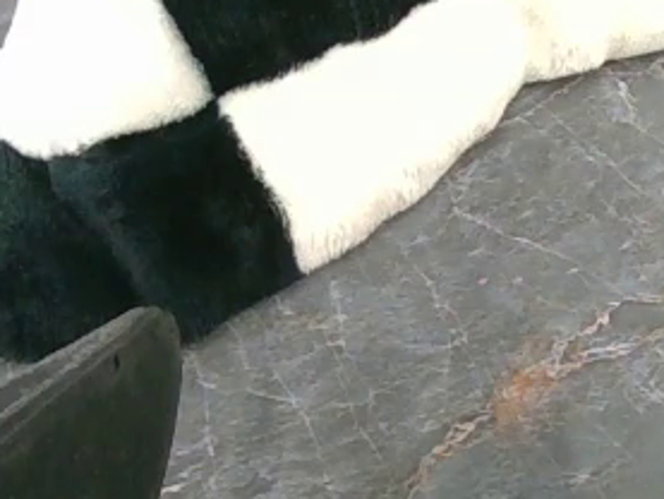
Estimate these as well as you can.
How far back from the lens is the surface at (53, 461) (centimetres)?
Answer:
Approximately 11.2 cm.
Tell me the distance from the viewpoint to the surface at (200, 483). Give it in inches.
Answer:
Roughly 8.1 in from the viewpoint.
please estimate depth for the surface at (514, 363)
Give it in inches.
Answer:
Its depth is about 8.4 in.
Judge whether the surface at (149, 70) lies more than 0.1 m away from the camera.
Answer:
Yes.
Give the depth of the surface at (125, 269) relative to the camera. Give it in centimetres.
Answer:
It's roughly 20.9 cm from the lens.
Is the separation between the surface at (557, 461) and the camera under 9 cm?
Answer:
No.
